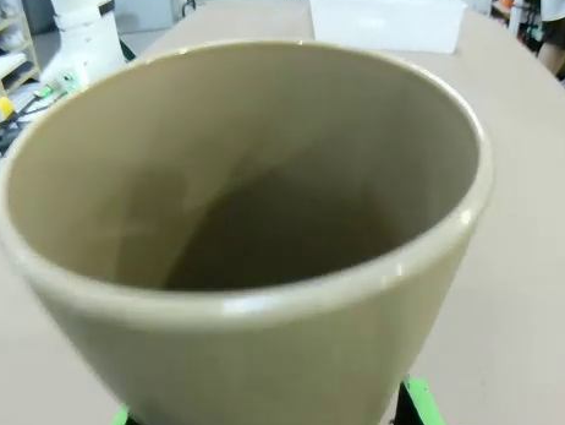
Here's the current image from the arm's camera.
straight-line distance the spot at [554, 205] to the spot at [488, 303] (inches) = 5.1
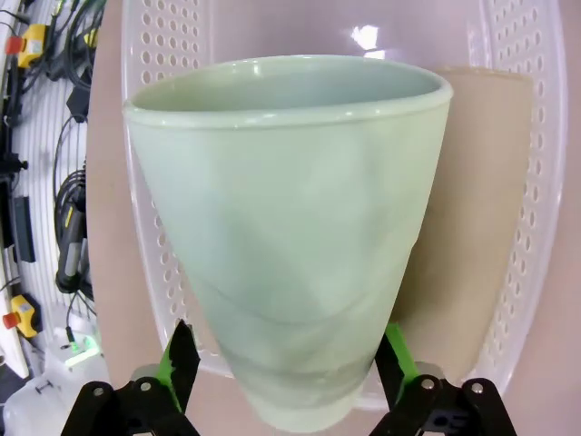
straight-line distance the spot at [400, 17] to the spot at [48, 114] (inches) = 25.3
